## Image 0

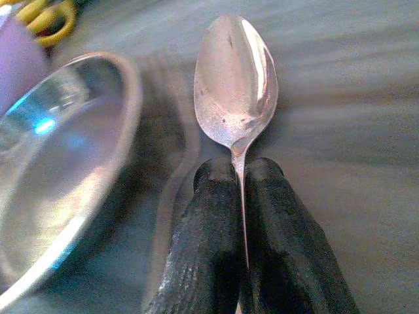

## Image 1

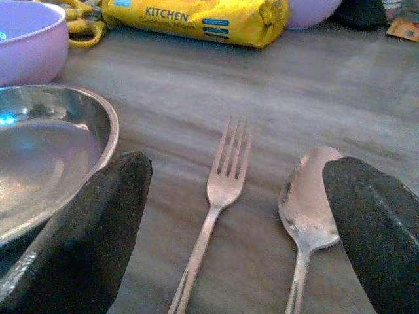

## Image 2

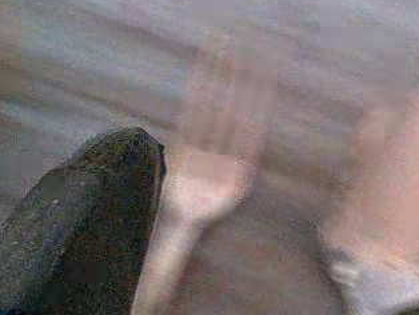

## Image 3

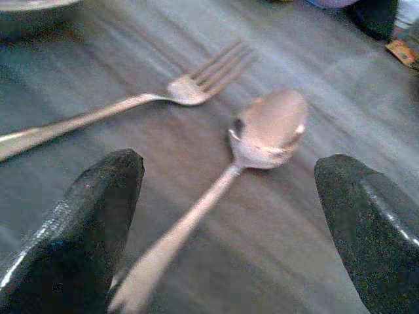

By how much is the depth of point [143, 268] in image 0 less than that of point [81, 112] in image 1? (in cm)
10.2 cm.

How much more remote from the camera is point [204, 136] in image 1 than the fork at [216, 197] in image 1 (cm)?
5.1 cm.

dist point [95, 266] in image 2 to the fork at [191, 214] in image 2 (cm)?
7.8 cm.

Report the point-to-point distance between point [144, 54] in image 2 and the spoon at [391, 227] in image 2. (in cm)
11.1 cm.

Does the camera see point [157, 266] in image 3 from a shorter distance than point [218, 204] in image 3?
Yes.

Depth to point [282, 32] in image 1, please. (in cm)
42.1 cm.

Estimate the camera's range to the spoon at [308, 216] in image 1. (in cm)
14.6 cm.

